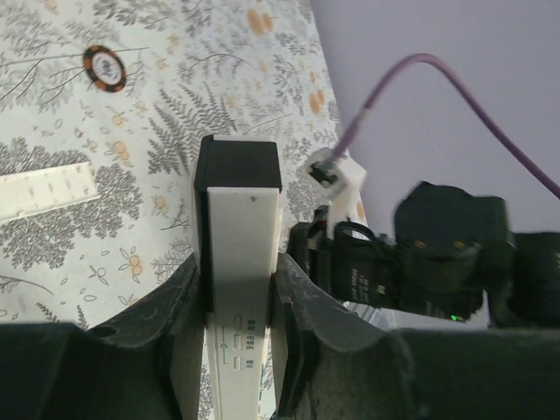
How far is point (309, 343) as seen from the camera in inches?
2.57

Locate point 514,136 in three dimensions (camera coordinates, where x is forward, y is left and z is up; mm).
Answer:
(674, -399, 125)

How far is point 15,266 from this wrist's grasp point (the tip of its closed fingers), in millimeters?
173

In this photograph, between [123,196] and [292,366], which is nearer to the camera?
[292,366]

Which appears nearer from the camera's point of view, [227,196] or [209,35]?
[227,196]

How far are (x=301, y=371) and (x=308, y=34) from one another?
0.72 metres

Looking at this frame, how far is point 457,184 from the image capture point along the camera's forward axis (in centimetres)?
73.2

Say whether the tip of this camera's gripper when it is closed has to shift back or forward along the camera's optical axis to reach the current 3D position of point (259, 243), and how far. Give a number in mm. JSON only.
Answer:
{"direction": "back", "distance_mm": 43}

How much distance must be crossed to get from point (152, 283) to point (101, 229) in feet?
0.21

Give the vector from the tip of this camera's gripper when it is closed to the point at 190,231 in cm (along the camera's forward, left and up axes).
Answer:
(21.3, 7.3, -0.1)

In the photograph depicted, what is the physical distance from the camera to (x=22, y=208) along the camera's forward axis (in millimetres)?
232

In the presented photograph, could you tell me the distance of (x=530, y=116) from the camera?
65.6 cm

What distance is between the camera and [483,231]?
0.782 feet

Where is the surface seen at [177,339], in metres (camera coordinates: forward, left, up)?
(0.069, 0.019, -0.024)

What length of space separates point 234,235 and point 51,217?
0.21 m

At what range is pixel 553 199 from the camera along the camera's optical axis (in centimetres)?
67.2

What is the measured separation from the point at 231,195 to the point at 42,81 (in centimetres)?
24.7

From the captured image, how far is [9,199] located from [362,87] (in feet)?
2.22

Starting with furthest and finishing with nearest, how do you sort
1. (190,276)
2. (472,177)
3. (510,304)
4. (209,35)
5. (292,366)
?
1. (472,177)
2. (209,35)
3. (510,304)
4. (190,276)
5. (292,366)

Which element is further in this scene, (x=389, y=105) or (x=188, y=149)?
(x=389, y=105)

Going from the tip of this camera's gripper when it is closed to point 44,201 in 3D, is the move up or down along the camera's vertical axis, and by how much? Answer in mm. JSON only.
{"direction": "up", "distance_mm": 26}

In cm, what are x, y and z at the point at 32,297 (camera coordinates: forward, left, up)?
(23.0, 16.1, -5.7)

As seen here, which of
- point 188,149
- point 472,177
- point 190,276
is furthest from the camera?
point 472,177

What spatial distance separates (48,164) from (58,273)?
78 millimetres

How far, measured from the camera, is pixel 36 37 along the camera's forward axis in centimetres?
26.0

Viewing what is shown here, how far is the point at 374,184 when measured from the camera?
802 mm

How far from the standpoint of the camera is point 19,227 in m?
0.23
